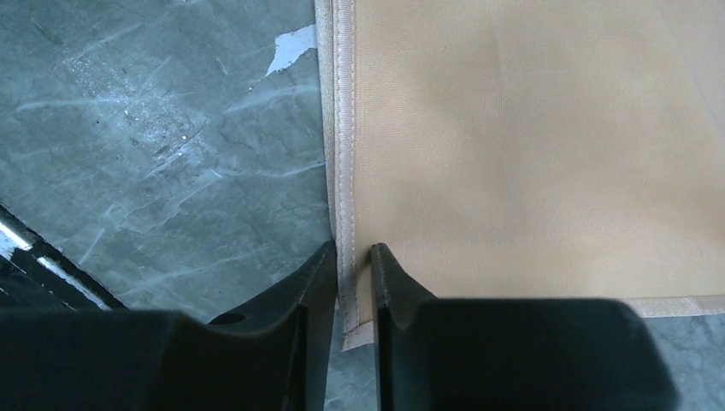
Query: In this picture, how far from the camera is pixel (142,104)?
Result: Pixel (142,104) sits about 12.7 cm away.
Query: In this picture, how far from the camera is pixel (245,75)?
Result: Pixel (245,75) sits about 13.0 cm away.
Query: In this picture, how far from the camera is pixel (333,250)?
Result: Pixel (333,250) sits about 13.6 cm away.
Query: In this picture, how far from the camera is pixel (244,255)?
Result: Pixel (244,255) sits about 14.8 cm away.
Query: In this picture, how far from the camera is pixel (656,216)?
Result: Pixel (656,216) sits about 17.8 cm away.
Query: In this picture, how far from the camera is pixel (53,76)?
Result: Pixel (53,76) sits about 12.1 cm away.
